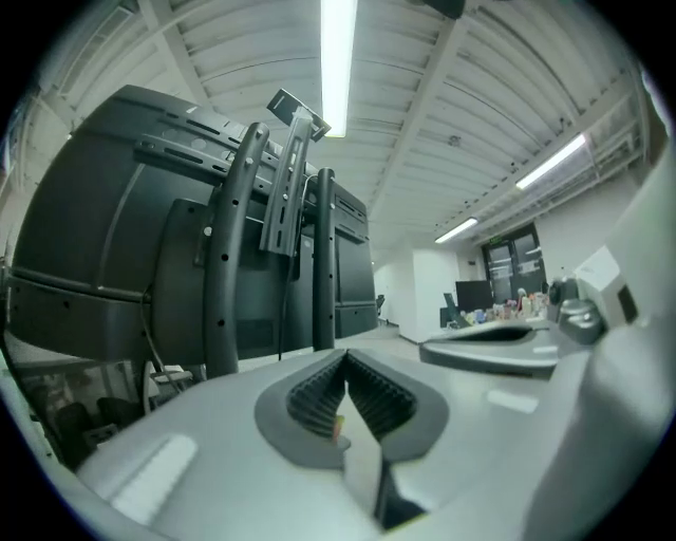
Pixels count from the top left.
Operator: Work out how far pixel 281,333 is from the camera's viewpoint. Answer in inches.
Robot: approximately 12.7 in
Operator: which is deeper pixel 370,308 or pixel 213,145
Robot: pixel 370,308
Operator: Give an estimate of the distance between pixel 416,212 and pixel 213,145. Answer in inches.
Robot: approximately 130.1 in
